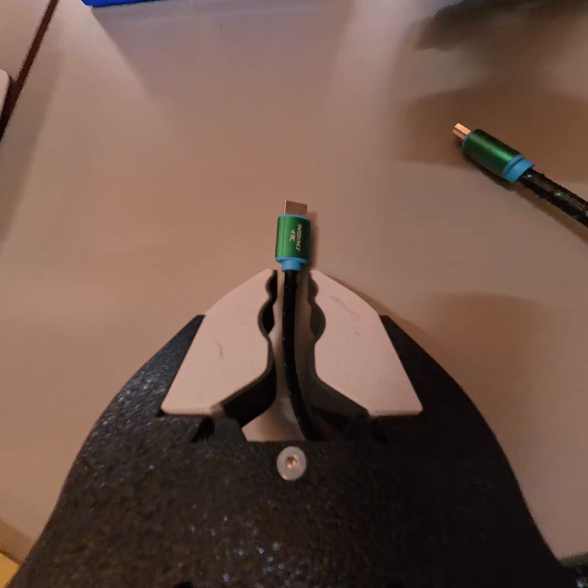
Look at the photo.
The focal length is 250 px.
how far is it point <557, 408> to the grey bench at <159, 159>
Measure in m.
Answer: 0.295 m
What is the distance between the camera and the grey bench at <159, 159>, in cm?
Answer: 20.3 cm
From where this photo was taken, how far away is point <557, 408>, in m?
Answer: 0.110 m
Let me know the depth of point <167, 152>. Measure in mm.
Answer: 202 mm
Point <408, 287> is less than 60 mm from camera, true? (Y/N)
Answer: N
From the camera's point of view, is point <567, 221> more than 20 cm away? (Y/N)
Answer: N
